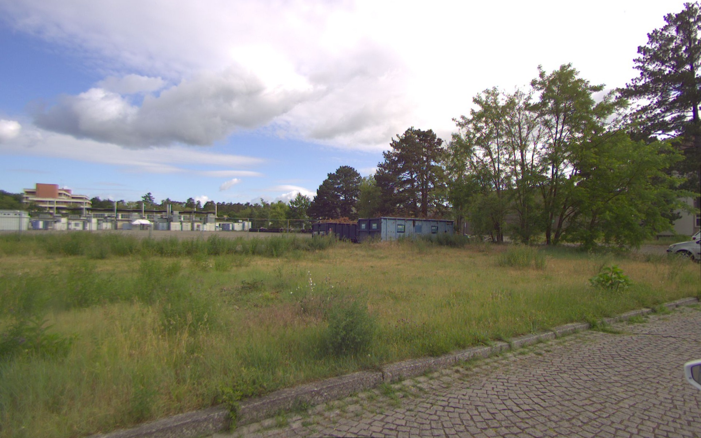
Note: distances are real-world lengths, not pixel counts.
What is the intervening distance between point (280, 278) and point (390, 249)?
31.3ft

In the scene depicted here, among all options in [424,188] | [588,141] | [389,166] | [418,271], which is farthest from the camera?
[424,188]

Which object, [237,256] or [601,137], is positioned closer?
[237,256]

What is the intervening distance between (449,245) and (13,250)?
20.7 m

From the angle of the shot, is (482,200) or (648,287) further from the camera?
(482,200)

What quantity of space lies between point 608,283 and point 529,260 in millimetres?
5230

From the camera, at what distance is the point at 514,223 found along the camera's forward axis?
2016 centimetres

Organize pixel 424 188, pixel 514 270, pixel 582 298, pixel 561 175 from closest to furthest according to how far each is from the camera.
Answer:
pixel 582 298 < pixel 514 270 < pixel 561 175 < pixel 424 188

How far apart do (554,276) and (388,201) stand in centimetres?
4884

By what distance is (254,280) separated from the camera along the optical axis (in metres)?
9.00

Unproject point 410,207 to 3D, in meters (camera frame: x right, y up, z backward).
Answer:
(10.32, 2.52, -64.70)

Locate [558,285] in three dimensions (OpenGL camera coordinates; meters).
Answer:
(4.18, -1.26, -7.33)

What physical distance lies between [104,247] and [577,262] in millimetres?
18118

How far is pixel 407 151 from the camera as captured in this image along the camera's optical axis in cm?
6072

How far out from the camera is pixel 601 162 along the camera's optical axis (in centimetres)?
1660

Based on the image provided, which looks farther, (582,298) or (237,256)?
(237,256)

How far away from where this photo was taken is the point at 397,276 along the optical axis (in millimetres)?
9853

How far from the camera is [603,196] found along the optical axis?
18248 millimetres

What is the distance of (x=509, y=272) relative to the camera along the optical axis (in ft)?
37.7

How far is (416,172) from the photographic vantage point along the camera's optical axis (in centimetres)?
6049

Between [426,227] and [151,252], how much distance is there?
16.3 m

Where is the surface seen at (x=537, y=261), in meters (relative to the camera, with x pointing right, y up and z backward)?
(6.52, -1.35, -12.68)

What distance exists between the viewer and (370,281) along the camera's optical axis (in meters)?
9.58
